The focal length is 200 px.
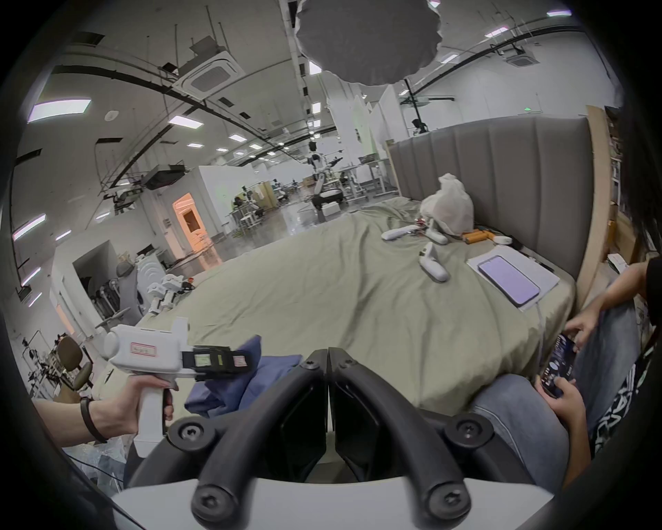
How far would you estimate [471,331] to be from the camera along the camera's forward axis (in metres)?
0.274

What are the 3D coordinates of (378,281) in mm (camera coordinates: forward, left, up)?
(509, -125, -41)

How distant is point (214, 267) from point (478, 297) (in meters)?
1.474

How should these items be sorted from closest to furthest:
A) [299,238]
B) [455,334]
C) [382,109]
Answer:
[455,334] → [299,238] → [382,109]

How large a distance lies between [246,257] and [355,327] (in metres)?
0.968

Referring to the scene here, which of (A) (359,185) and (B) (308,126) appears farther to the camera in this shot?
(B) (308,126)

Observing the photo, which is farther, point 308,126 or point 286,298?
point 308,126

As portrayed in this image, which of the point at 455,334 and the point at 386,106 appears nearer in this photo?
the point at 455,334

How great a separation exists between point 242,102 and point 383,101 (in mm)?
5736

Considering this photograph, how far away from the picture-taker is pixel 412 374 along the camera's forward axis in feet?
0.847

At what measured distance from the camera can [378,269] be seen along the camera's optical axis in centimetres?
55.6

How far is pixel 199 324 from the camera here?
0.604 meters

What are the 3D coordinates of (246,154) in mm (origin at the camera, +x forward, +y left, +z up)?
(6211, 3205, 4215)

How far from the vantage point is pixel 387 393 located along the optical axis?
0.061 m

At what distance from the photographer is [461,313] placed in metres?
0.317

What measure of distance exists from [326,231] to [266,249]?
395 millimetres

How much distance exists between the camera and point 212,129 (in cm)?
502.5

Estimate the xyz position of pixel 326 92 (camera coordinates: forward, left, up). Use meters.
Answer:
(4.448, 0.165, 5.260)

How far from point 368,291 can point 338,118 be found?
613.4 centimetres

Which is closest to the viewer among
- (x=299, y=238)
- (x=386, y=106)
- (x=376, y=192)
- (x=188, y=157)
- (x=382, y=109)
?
(x=299, y=238)

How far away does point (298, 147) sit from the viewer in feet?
20.227

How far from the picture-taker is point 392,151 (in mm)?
1006

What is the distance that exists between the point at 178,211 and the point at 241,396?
8.012 m
